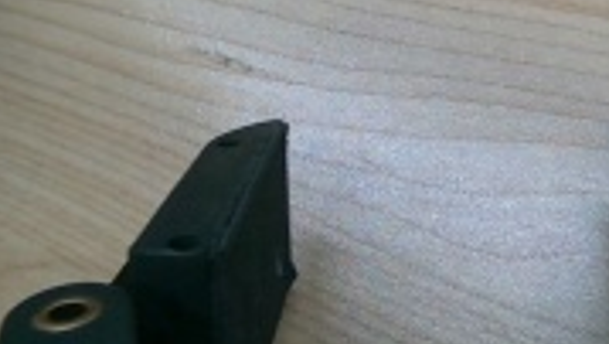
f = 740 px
<question>What distance is point column 273, row 260 from the camera at, in cm? No need to be exact. Just the number.</question>
<answer>9</answer>
<question>Which would the camera see as farther away: point column 583, row 97 or point column 243, row 206?</question>
<answer>point column 583, row 97</answer>
<question>Depth ordering question: point column 83, row 28 in front of point column 403, row 131 relative to the camera?</question>
<answer>no</answer>
<question>Between point column 478, row 131 and point column 273, row 260, how far is it, in cm? No need to be exact. Just the number.</question>
<answer>5</answer>
